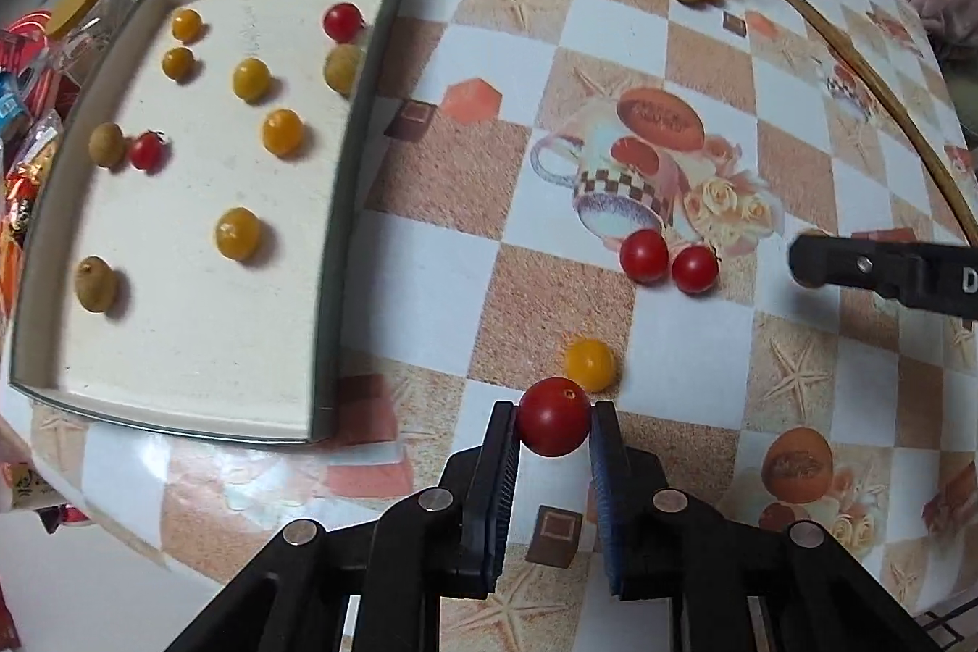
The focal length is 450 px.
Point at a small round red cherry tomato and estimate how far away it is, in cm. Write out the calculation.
Pixel: (697, 267)
Opposite edges: (695, 245), (695, 294)
Size in pixels = 294 − 245 = 49 px
Real size ≈ 2.2 cm
Distance from the camera = focal length × real size ÷ size in pixels = 450 × 2.2 ÷ 49 = 20.2 cm
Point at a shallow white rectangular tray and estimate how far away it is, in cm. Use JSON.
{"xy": [206, 346], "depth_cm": 15.7}
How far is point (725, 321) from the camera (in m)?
0.21
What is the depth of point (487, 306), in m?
0.19
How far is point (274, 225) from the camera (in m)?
0.18
